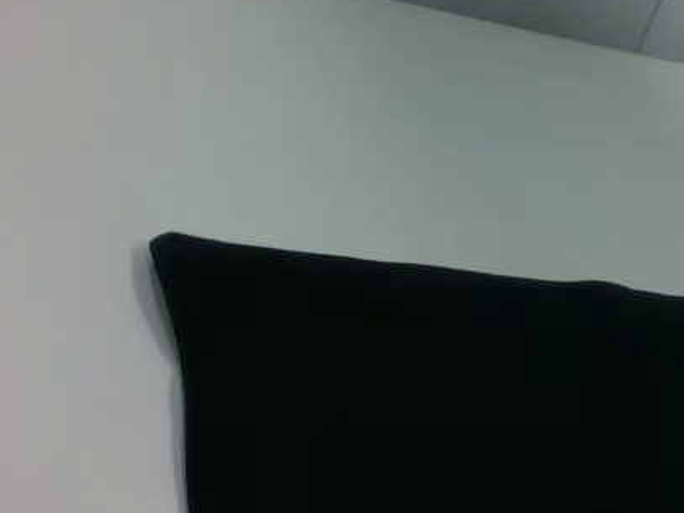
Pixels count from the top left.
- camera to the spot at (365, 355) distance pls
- 39.3 centimeters
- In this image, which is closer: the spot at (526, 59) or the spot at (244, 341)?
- the spot at (244, 341)
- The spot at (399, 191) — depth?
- 52.6 centimeters
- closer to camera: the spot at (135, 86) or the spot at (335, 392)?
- the spot at (335, 392)
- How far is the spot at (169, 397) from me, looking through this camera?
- 34.7 centimeters
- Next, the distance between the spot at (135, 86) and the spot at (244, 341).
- 21.8 centimeters
